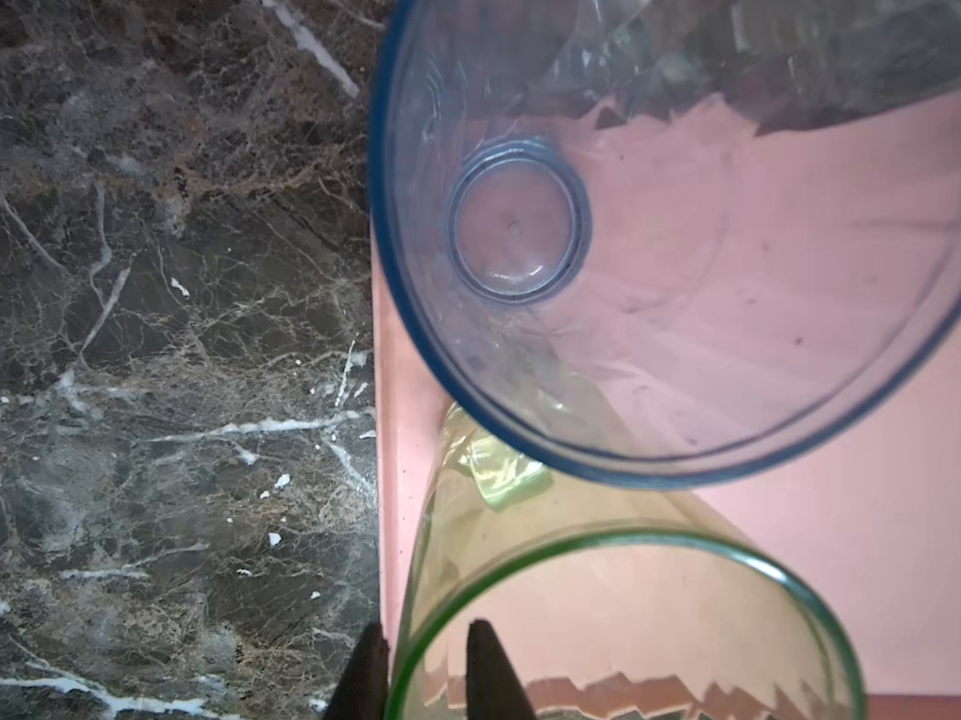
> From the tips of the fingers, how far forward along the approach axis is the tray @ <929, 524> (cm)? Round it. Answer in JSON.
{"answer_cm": 11}
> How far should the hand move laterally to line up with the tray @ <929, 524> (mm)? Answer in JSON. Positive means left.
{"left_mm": -247}
